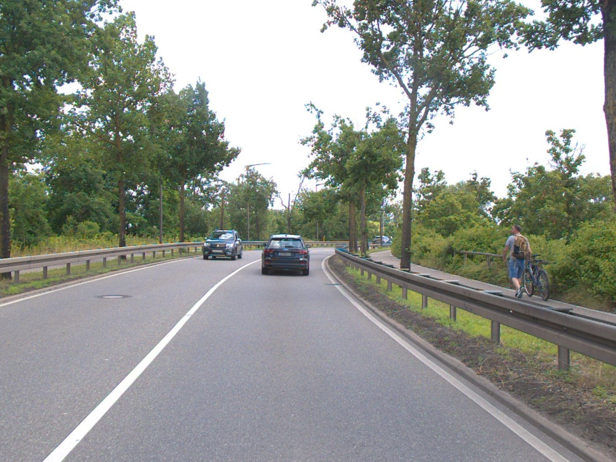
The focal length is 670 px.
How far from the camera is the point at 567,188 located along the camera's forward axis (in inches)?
881

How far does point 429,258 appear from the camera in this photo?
1178 inches

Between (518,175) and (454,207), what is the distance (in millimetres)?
20121

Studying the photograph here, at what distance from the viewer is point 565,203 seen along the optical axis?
23986 millimetres

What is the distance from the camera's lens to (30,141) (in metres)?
17.7

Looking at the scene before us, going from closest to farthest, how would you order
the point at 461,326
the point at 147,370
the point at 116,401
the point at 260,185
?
1. the point at 116,401
2. the point at 147,370
3. the point at 461,326
4. the point at 260,185

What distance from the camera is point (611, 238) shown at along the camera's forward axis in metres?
14.0

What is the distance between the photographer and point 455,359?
815 centimetres

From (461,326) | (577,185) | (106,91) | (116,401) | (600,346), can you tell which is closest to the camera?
(600,346)

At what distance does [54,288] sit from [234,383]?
1135cm

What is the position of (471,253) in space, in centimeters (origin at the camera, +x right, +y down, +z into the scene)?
(590, 78, 2416)

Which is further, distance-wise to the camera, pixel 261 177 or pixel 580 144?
pixel 261 177

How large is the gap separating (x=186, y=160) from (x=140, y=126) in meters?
11.2

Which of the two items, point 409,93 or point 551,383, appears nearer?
point 551,383

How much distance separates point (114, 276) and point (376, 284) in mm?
8755

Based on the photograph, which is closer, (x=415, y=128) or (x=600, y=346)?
(x=600, y=346)

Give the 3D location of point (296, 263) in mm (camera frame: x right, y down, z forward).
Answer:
(-402, 1101, 23426)

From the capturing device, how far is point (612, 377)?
6.66m

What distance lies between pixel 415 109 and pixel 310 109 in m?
24.6

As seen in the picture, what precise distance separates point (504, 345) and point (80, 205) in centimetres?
5167

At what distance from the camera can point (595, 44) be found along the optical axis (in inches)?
272

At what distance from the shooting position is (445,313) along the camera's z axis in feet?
39.0

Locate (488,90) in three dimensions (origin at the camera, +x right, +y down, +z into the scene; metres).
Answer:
(4.91, -3.64, 18.24)
